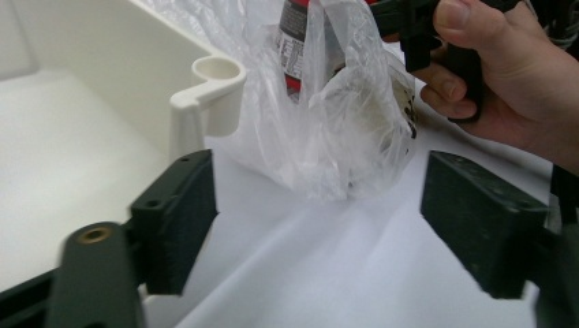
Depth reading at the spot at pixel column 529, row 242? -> 6.6cm.
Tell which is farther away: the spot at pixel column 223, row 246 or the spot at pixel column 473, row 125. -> The spot at pixel column 473, row 125.
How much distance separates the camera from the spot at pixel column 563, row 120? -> 19.7cm.
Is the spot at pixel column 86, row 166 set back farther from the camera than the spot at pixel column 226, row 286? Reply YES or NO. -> YES.
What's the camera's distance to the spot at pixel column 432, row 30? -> 18.6cm.
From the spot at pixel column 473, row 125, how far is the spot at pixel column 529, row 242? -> 20.0cm.
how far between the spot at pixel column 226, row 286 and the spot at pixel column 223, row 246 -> 1.9cm.
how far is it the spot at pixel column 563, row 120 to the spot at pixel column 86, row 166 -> 29.5cm.
